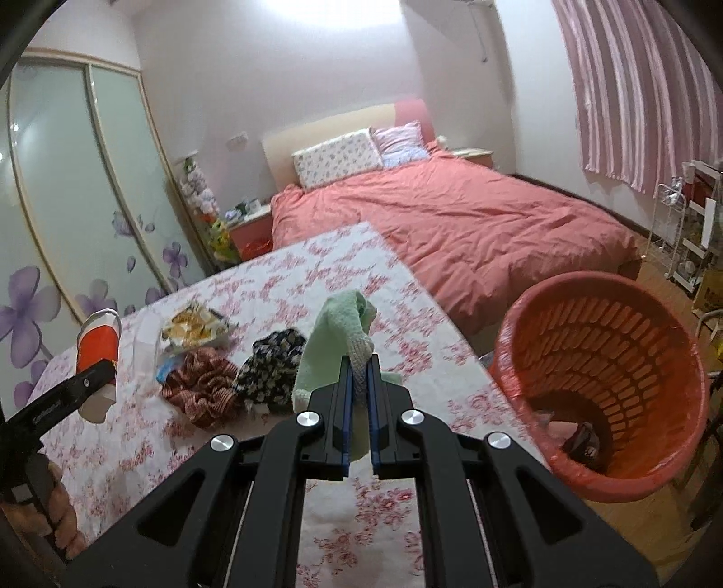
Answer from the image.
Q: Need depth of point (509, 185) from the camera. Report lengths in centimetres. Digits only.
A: 123.6
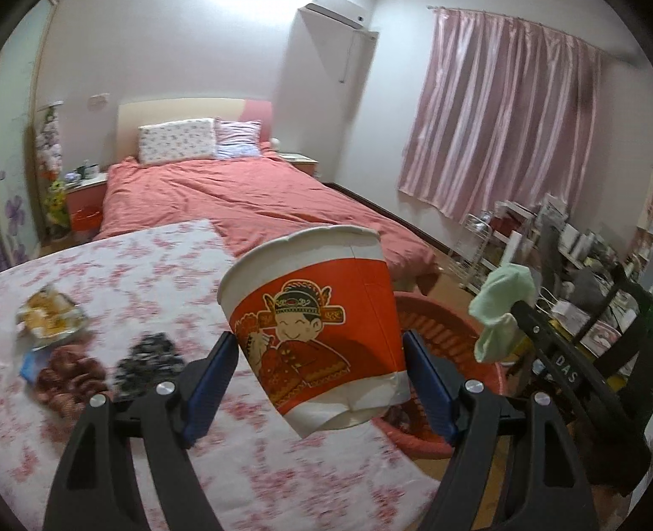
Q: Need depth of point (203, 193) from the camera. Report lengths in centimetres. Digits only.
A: 128.2
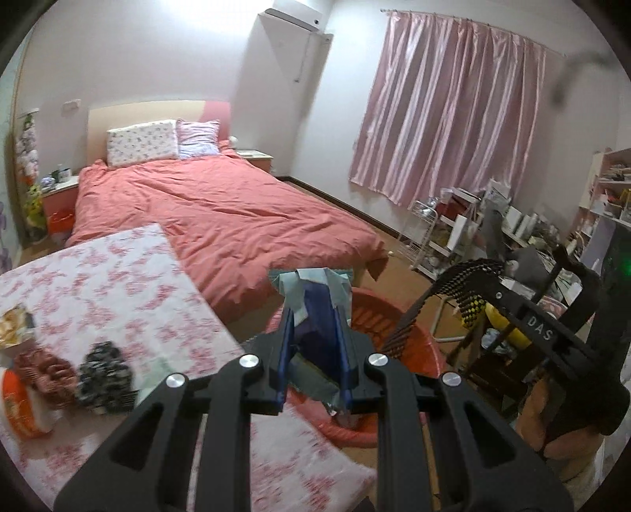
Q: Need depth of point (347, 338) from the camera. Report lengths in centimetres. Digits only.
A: 8.9
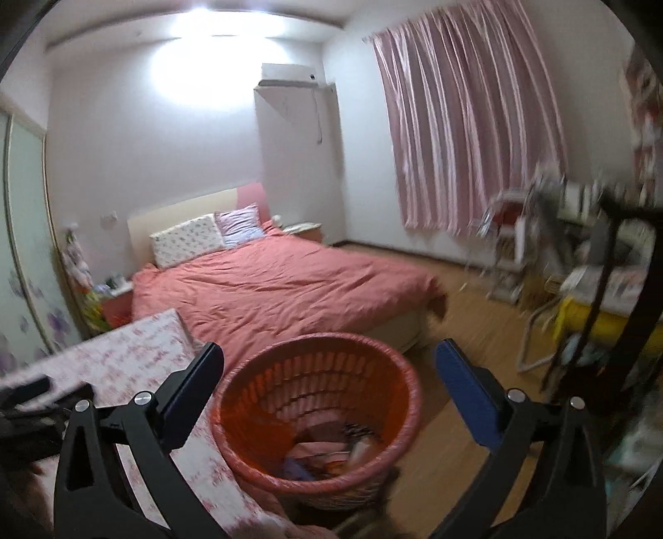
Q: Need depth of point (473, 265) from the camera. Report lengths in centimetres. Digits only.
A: 212.3
